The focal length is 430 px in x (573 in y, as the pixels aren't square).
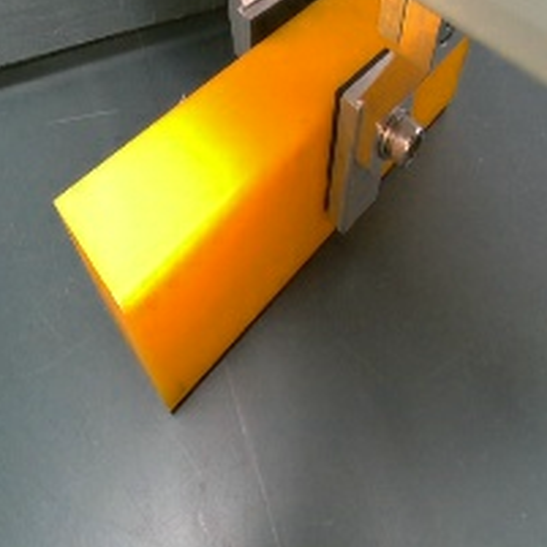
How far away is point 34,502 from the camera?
12.0 centimetres

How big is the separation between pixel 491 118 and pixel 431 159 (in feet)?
0.119

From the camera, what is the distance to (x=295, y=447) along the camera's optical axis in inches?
4.97

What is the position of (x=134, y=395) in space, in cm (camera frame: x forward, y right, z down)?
(13.2, -4.3, 2.8)

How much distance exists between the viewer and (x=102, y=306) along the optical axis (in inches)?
5.71

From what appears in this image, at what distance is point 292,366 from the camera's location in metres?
0.136

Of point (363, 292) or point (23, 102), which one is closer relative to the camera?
point (363, 292)

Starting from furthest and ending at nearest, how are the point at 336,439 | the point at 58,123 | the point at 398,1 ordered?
1. the point at 58,123
2. the point at 336,439
3. the point at 398,1

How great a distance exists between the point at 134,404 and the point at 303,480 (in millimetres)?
53

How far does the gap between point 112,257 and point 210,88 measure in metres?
0.046

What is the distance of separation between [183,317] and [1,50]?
0.146 m

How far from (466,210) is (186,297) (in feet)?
0.373

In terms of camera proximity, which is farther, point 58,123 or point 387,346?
point 58,123

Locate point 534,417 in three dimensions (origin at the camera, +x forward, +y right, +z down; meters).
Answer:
(0.129, 0.080, 0.033)

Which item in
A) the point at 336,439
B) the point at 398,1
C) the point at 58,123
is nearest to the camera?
the point at 398,1

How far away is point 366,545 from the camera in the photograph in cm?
11.6

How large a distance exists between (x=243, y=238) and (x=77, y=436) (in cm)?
6.8

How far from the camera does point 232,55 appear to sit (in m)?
0.199

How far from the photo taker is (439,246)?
0.508 ft

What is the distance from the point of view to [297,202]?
0.402 ft

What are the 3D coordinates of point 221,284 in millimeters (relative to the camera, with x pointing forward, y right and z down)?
(113, -14, 2)

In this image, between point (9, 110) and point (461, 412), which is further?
point (9, 110)

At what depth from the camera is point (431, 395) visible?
132mm
